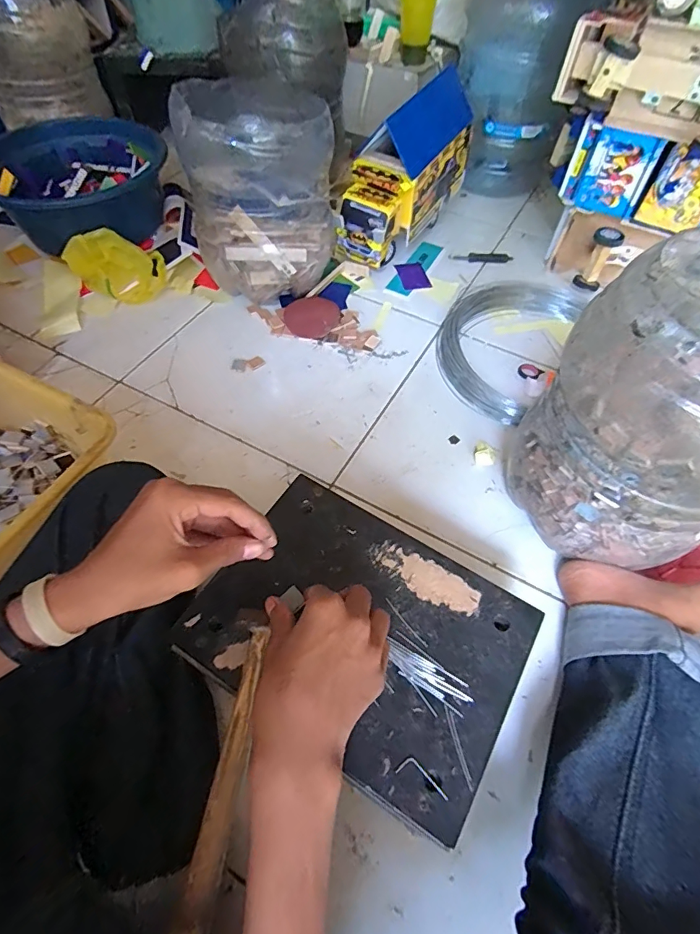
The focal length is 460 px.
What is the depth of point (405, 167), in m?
0.838
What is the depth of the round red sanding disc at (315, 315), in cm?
81.9
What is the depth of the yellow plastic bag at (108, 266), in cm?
83.5
